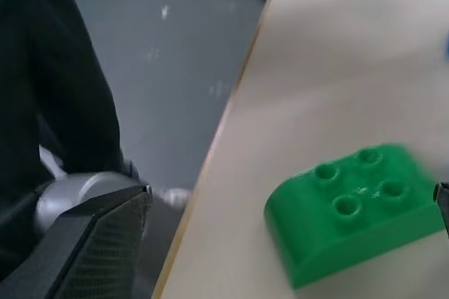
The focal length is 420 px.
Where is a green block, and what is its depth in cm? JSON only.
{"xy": [362, 205], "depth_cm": 12.8}
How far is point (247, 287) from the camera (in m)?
0.14
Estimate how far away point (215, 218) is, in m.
0.16
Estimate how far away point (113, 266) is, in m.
0.08
